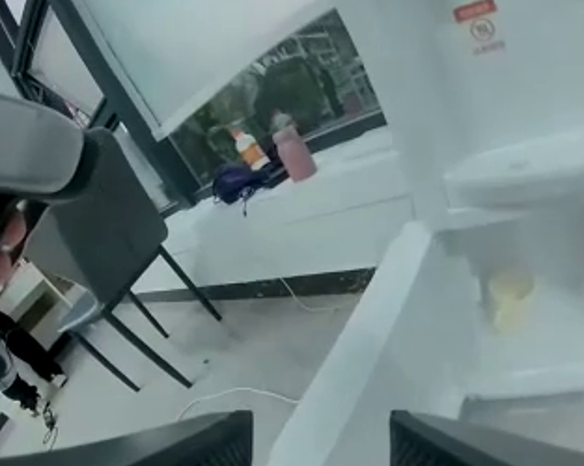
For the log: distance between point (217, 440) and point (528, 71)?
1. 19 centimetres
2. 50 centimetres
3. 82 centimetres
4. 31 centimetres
4
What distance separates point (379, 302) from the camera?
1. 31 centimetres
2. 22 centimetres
2
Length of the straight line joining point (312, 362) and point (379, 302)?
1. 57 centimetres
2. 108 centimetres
1
